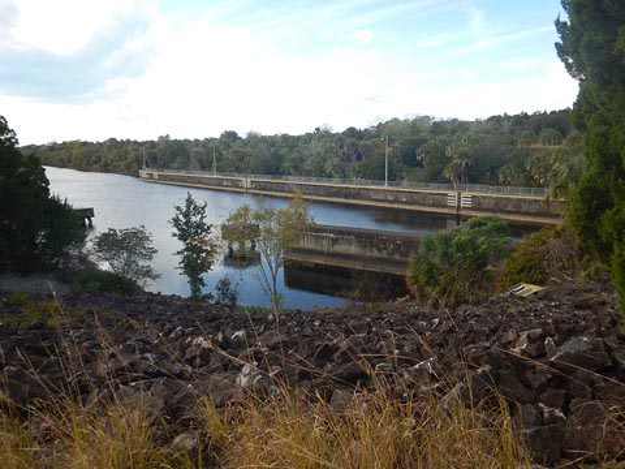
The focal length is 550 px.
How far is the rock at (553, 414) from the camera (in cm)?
315.4
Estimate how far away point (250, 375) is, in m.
3.602
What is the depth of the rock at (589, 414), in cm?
302.3
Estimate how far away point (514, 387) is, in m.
3.457
